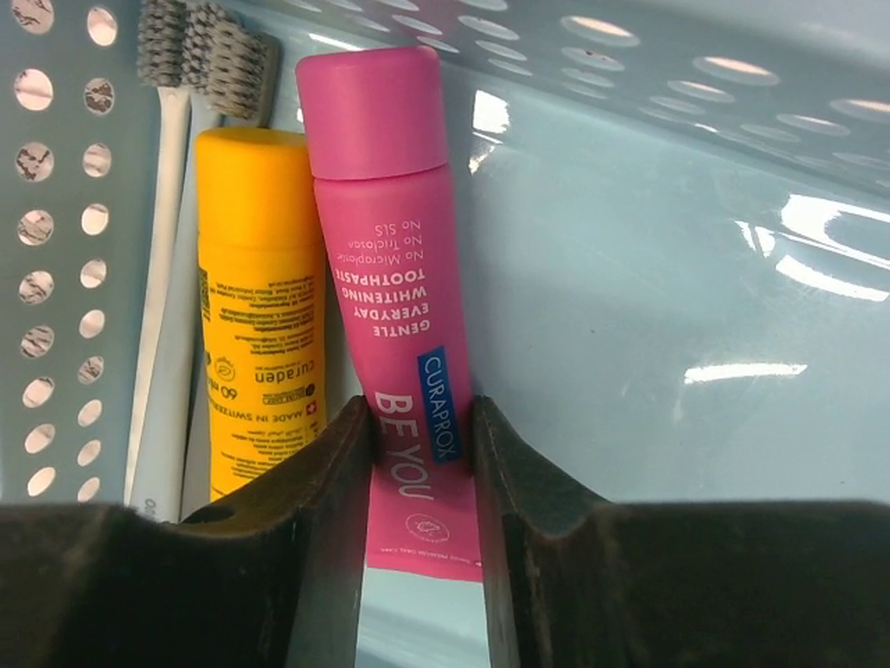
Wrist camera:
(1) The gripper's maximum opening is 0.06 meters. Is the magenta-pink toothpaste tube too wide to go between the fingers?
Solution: No.
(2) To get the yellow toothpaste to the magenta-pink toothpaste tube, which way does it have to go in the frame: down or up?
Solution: Up.
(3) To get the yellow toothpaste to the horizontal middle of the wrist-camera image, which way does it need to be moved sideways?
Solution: Right.
